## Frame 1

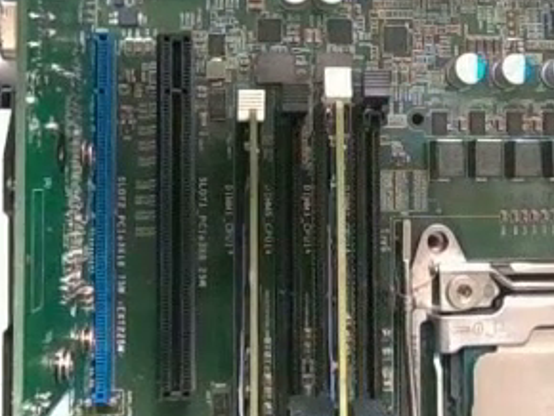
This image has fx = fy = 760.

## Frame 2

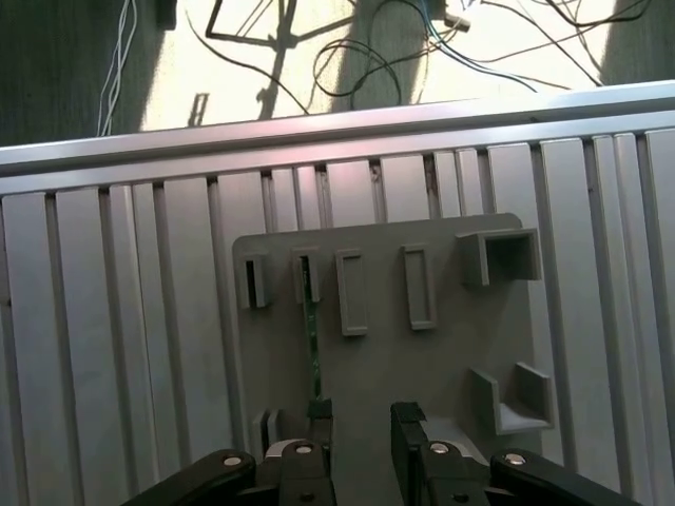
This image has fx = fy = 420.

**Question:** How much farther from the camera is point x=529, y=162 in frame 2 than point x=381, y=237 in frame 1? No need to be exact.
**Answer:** 4 in

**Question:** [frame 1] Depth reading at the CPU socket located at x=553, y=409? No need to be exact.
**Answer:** 8 in

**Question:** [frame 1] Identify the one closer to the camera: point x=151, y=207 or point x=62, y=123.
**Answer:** point x=62, y=123

